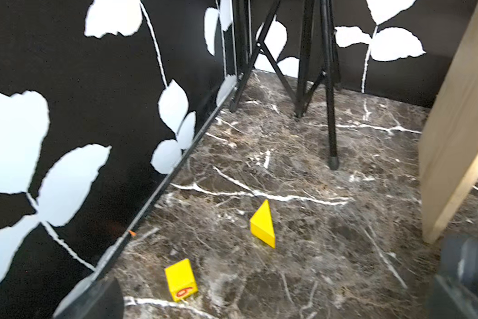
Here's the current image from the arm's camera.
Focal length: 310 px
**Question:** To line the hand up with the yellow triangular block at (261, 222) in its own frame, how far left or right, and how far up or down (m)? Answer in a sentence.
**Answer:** The in-plane displacement from the gripper axis to the yellow triangular block at (261, 222) amounts to 0.024 m to the left and 0.215 m down.

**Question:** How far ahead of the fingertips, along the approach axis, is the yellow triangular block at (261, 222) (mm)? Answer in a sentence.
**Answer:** The approach depth from the fingertips to the yellow triangular block at (261, 222) is about 250 mm.

